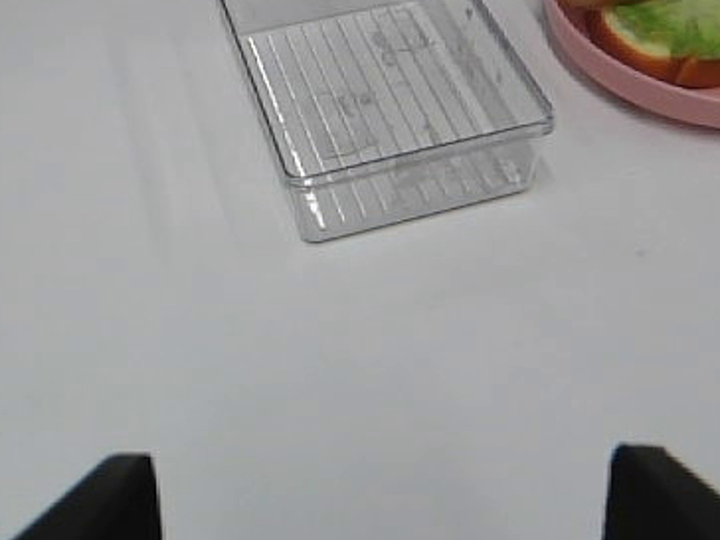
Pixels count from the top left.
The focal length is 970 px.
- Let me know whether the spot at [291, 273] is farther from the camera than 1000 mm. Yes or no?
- no
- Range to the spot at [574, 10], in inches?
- It's 21.5 in away.
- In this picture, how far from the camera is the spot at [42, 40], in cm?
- Roughly 58.1 cm from the viewpoint.
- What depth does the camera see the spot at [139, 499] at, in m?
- The depth is 0.109 m.
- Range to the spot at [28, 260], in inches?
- That's 18.6 in.
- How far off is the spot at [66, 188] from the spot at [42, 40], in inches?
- That's roughly 5.0 in.
